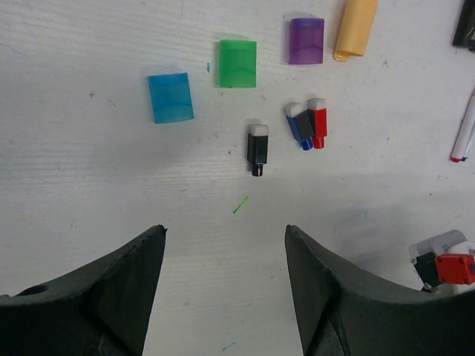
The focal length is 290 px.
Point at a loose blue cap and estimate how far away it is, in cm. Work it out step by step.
Position in the image: (171, 97)
Endpoints: (167, 74), (174, 122)
Size in pixels = sqrt((174 - 167)**2 + (122 - 74)**2) = 49 px
Physical size ~ 3.0 cm
Depth = focal length * physical size / size in pixels = 290 * 3.0 / 49 = 17.8 cm
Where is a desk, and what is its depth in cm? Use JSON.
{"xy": [112, 186], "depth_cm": 20.5}
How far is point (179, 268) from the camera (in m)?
0.247
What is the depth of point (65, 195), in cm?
19.6
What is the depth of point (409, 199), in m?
0.321
